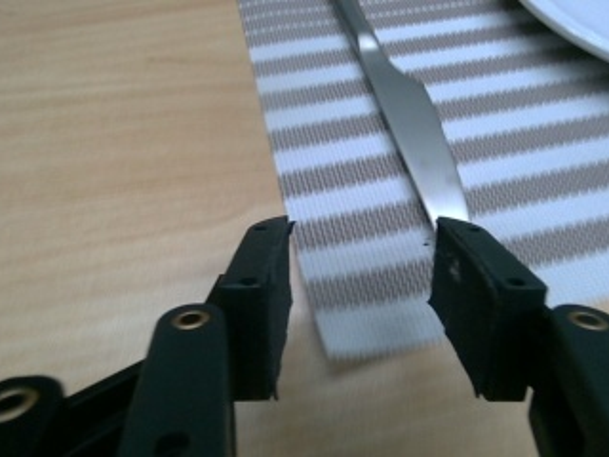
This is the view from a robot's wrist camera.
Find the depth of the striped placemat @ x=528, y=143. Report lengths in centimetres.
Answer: 15.4
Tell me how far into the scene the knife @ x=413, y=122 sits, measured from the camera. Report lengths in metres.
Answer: 0.160
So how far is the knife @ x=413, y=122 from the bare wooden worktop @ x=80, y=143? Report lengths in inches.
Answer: 5.1
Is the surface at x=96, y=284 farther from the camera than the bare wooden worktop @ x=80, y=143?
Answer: no
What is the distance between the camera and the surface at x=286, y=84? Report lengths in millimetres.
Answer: 178
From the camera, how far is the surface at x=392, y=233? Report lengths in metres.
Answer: 0.135
